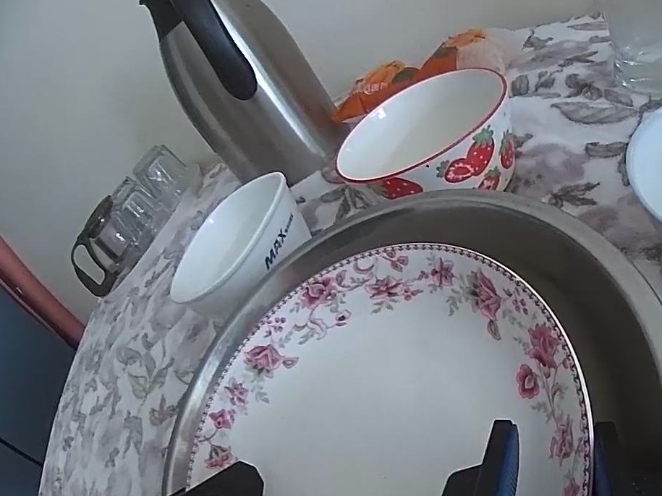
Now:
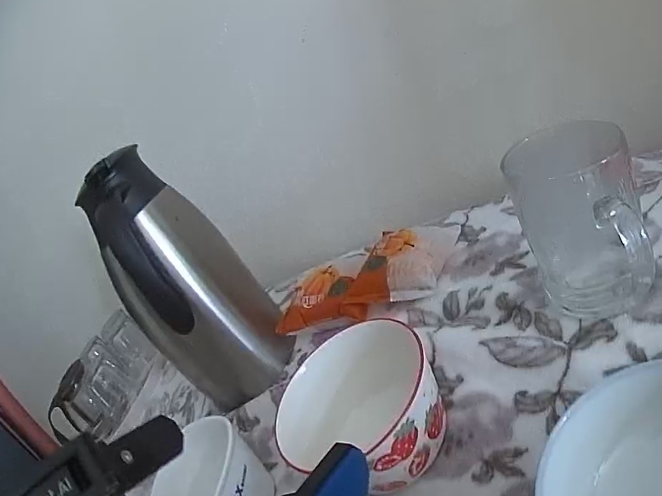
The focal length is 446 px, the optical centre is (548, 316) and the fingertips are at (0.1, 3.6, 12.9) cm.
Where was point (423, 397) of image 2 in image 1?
[504, 114]
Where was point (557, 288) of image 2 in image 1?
[627, 70]
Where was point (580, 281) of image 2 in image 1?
[652, 62]
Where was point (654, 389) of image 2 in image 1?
out of view
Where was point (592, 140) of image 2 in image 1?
out of view
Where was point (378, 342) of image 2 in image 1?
[460, 85]
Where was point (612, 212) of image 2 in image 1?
out of view
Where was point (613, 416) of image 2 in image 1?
out of view
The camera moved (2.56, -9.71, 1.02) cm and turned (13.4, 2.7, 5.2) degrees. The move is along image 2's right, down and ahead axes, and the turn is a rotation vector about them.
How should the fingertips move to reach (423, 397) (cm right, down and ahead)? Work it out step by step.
Match in image 1: (504, 114)
Lens distortion: too large to triangulate
Depth ≈ 23.5 cm
Right of the camera ≈ -6.9 cm
Down from the camera ≈ 4.4 cm
From the fingertips = (right, down, depth) - fingertips = (-6.9, 4.4, 23.5) - (0.1, 3.6, 12.9) = (-7.0, 0.8, 10.6) cm
Would the fingertips close on that exact spot? no
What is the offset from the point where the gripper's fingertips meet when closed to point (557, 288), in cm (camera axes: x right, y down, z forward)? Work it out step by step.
Match in image 1: (627, 70)
Lens distortion: too large to triangulate
Depth ≈ 31.5 cm
Right of the camera = (x - centre x) * depth / focal length = (557 - 548) * 31.5 / 446 = 0.6 cm
Down from the camera = (y - centre y) * depth / focal length = (288 - 316) * 31.5 / 446 = -2.0 cm
From the fingertips = (right, down, depth) - fingertips = (0.6, -2.0, 31.5) - (0.1, 3.6, 12.9) = (0.5, -5.6, 18.6) cm
Would the fingertips close on that exact spot? no
